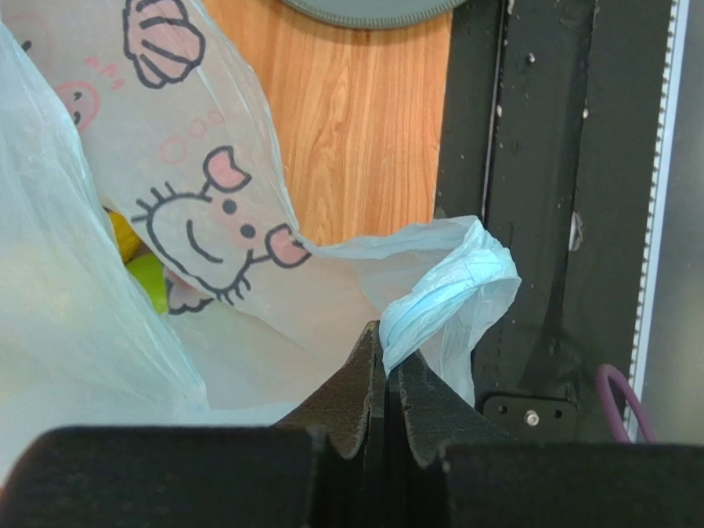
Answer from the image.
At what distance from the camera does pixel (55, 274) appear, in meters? approx. 0.207 m
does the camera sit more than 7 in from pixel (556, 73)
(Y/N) Y
